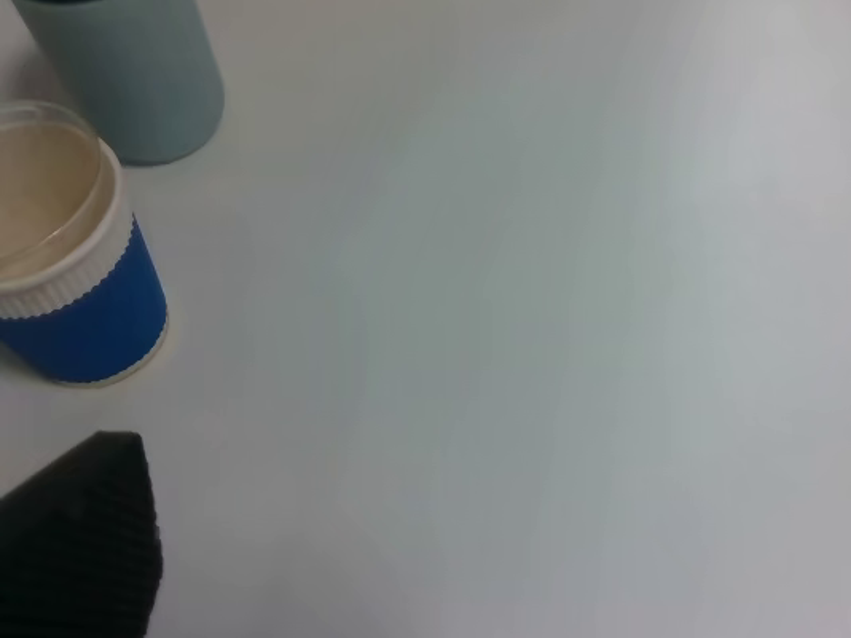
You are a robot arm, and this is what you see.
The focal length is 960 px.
A caption banner slides in from one edge of the photo. From which edge, bottom or top, must it come to cover the teal cup seen at x=117, y=32 before the blue cup seen at x=67, y=279? Format: JSON

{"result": "top"}

Does the teal cup seen at x=117, y=32 come before or after the image centre in a right-to-left scan? Format: JSON

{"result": "after"}

